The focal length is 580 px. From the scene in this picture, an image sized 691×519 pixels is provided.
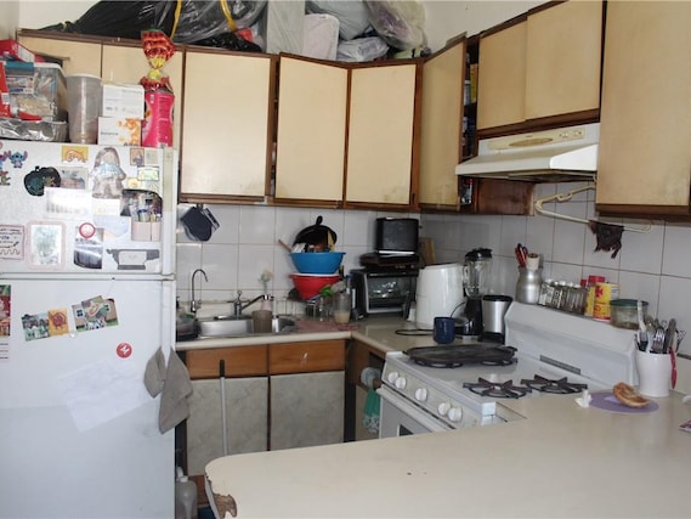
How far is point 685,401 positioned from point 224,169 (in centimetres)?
206

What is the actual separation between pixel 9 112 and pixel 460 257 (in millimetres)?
2101

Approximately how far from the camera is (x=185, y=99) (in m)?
2.66

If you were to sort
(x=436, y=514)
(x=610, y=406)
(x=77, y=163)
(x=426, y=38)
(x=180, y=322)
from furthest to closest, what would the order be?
(x=426, y=38)
(x=180, y=322)
(x=77, y=163)
(x=610, y=406)
(x=436, y=514)

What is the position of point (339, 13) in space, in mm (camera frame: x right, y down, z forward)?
(-32, -1293, 3074)

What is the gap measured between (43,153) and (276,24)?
134 cm

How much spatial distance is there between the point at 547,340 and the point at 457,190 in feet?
2.44

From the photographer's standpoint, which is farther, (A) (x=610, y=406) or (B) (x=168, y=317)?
(B) (x=168, y=317)

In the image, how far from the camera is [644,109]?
5.20ft

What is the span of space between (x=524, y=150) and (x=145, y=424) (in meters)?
1.71

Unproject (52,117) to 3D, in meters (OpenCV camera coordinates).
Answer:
(-1.05, -0.51, 2.09)

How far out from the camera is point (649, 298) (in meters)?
1.95

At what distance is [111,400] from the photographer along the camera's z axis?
2.14m

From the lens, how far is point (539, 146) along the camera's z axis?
1959 millimetres

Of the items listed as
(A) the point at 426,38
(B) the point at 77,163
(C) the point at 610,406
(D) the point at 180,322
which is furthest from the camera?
(A) the point at 426,38

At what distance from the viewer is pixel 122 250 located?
2.12m

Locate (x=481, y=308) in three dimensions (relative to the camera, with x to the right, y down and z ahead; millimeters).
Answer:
(597, 213, 2556)

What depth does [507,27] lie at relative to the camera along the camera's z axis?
85.1 inches

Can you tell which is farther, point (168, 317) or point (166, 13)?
point (166, 13)

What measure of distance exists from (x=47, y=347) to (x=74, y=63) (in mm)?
1245

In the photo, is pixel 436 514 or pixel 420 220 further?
pixel 420 220

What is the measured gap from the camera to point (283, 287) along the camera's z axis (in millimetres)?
3256

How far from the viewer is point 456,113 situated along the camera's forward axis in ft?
8.20
